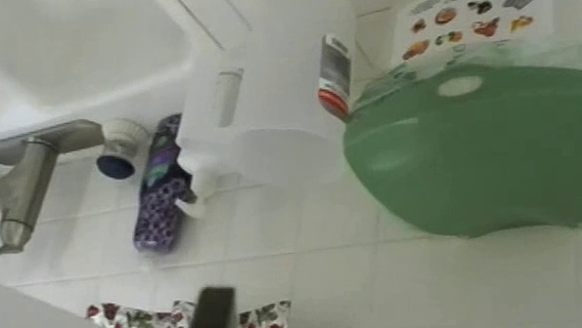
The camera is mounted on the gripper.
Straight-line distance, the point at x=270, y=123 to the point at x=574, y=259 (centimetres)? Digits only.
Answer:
34.5
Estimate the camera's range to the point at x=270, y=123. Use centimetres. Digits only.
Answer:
76.6
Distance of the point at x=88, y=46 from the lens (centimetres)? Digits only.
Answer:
122.0
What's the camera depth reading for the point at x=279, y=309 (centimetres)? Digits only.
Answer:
84.2
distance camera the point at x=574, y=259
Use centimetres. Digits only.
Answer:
77.1
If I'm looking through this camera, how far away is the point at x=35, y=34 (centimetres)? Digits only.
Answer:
124.1
